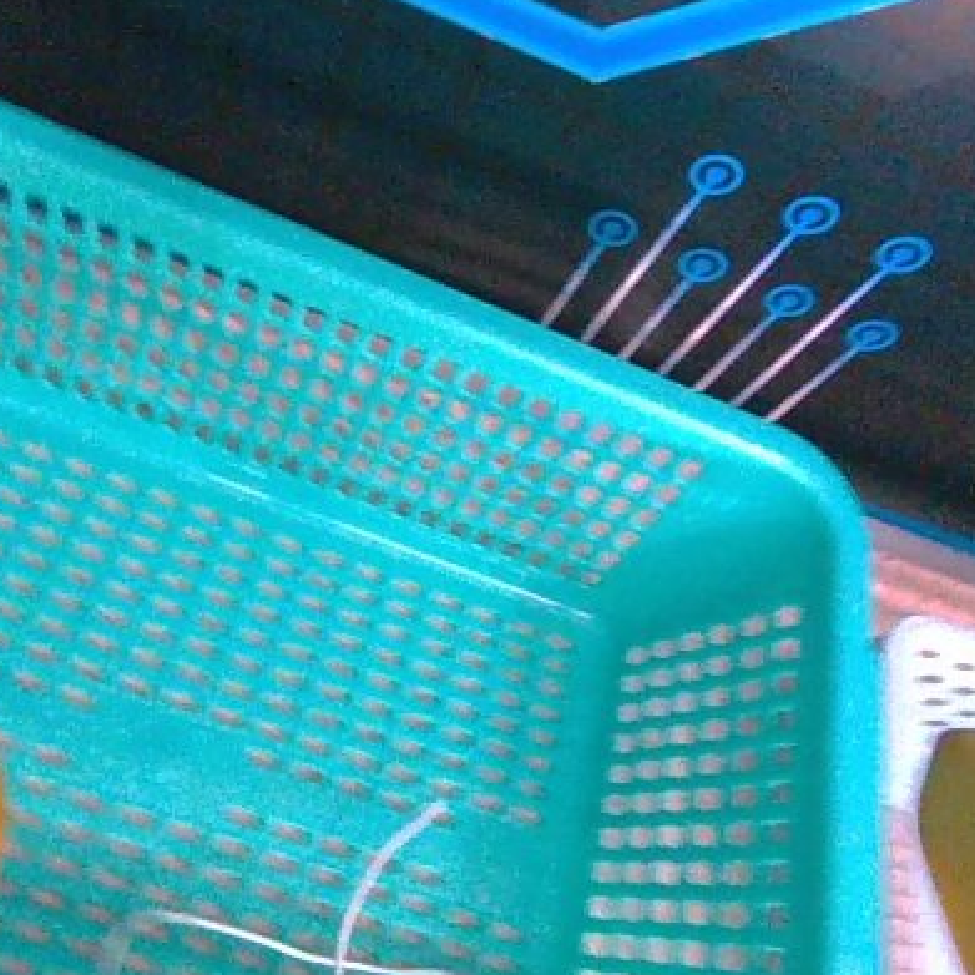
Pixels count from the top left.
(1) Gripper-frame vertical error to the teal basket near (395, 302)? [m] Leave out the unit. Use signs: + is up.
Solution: -0.024
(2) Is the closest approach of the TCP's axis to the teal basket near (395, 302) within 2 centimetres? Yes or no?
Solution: No
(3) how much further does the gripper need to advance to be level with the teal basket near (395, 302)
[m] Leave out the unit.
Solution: 0.198
